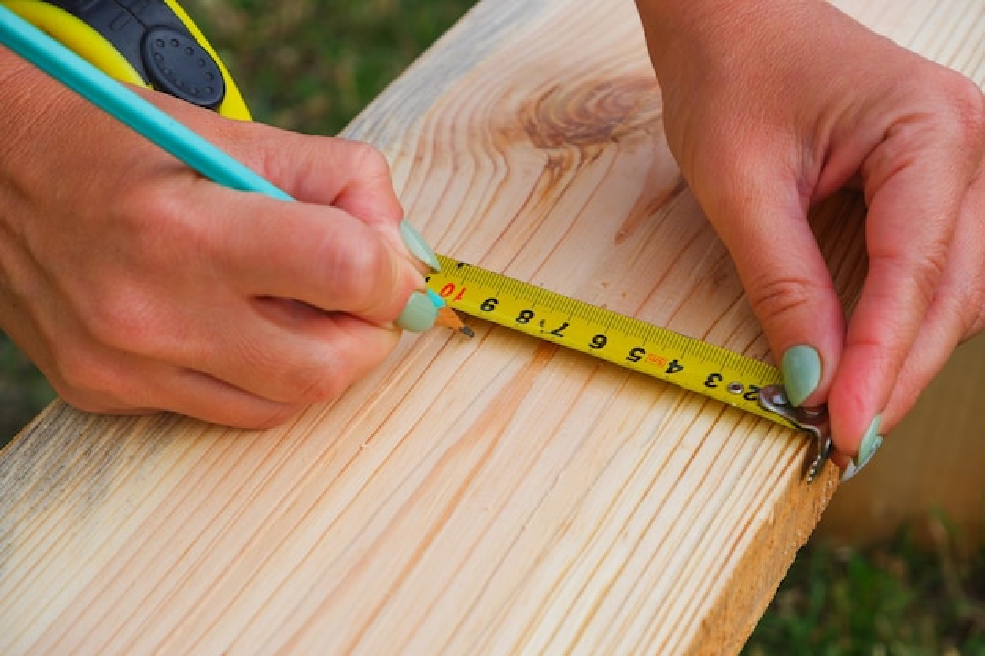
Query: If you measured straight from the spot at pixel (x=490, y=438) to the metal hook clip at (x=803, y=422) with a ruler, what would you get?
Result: 2.9 inches
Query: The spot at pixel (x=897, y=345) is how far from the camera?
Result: 17.2 inches
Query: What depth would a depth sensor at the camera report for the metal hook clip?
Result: 17.1 inches
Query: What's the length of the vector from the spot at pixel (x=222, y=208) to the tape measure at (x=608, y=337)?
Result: 4.0 inches
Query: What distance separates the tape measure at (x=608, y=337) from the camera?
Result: 17.8 inches
